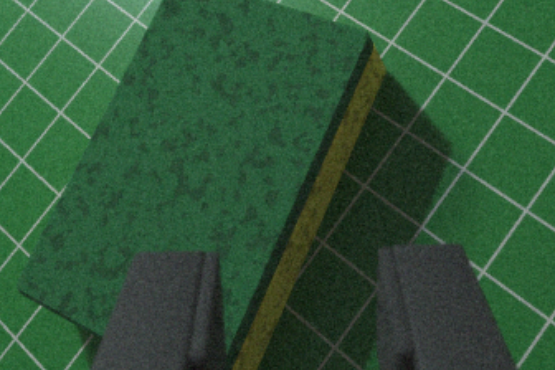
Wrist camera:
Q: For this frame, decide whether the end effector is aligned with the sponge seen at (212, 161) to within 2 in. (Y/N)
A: Y
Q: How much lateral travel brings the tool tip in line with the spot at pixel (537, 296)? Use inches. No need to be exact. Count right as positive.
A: +2
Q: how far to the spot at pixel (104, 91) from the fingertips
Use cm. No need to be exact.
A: 15
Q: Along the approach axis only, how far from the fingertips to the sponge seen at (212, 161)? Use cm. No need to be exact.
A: 9
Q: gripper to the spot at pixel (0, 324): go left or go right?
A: left
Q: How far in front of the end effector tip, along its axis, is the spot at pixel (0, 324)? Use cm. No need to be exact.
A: 9
